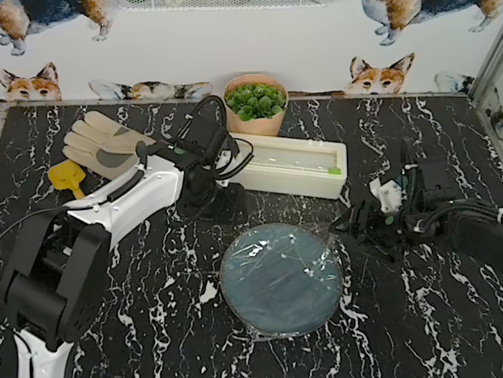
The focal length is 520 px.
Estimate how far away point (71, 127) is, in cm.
118.0
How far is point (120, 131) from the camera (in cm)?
116.7
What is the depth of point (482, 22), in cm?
113.4
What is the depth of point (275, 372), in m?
0.85
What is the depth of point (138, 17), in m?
1.11
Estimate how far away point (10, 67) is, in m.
1.20
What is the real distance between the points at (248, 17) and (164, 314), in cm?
62.8
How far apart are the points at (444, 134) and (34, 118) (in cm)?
94.3
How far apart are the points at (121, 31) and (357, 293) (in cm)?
72.0
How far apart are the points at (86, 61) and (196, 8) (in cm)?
37.7
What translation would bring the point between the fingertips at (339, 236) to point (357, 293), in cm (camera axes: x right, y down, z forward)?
3.0, 10.1, -0.6
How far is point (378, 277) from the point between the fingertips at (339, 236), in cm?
10.8
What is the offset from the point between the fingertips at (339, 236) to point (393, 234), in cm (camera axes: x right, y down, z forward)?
5.5, -2.4, -12.0
